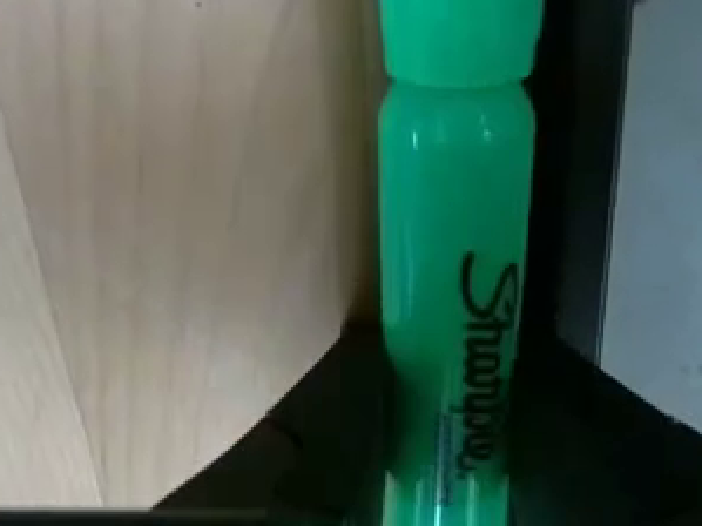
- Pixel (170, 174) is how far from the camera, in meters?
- Around 0.094 meters.
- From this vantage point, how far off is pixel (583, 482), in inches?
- It's 2.5 inches away.
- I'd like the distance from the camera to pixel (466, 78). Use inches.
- It's about 2.9 inches away.
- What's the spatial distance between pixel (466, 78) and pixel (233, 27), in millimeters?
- The distance is about 28 millimeters.
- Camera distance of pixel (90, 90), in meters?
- I'd estimate 0.089 meters.
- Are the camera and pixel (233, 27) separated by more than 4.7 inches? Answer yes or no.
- no
